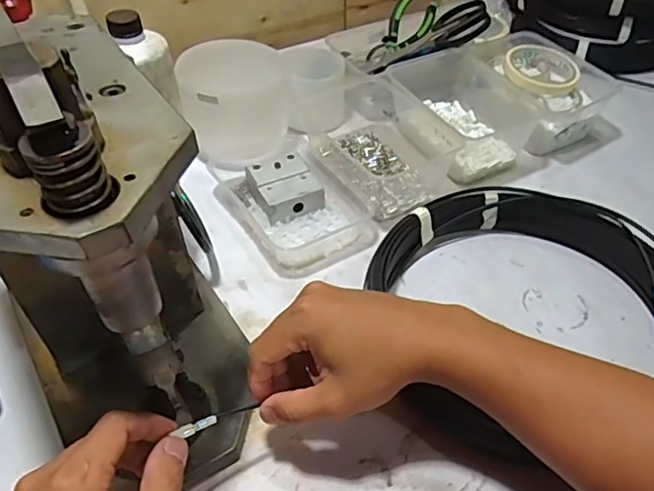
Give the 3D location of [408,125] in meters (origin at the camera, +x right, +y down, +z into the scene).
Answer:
(0.100, -0.143, 0.676)

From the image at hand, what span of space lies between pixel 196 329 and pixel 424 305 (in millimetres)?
206

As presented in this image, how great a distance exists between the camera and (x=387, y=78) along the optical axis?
66.0 cm

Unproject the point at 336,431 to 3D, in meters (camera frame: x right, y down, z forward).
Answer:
(0.008, 0.142, 0.412)

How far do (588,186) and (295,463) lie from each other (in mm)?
457

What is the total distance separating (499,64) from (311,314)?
20.00 inches

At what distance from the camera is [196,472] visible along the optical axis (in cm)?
39.0

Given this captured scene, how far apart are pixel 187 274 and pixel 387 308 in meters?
0.18

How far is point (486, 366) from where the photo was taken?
12.67 inches

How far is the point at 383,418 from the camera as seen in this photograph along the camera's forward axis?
1.368 feet

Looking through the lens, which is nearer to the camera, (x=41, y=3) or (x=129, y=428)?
(x=129, y=428)

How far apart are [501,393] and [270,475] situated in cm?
17.9

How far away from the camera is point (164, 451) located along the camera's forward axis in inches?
12.84

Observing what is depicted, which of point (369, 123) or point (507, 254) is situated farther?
point (369, 123)

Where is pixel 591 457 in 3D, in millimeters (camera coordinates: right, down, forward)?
(151, 121, 297)

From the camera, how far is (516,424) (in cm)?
32.3

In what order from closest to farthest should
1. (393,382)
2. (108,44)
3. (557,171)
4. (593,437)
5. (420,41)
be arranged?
(593,437), (393,382), (108,44), (557,171), (420,41)

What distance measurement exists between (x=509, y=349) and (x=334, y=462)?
0.16 m

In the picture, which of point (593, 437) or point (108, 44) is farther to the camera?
point (108, 44)

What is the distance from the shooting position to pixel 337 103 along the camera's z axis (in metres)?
0.71

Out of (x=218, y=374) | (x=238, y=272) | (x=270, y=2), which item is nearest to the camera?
(x=218, y=374)

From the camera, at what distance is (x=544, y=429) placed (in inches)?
12.18

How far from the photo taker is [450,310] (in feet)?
1.19
